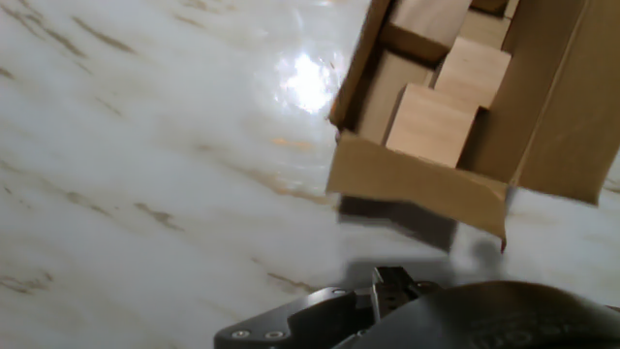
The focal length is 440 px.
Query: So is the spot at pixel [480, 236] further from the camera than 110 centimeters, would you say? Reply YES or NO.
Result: NO
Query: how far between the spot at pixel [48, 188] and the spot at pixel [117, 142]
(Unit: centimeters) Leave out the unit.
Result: 8.3
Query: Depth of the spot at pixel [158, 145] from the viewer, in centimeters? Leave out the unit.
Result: 43.3
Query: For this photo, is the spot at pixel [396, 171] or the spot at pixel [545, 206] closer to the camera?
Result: spot at pixel [396, 171]
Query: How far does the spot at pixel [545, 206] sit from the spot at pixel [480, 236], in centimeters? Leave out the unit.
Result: 6.9
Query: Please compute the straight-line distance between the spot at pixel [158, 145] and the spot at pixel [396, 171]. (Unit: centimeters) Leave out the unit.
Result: 26.3
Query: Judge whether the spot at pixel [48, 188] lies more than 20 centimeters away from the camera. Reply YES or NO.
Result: YES
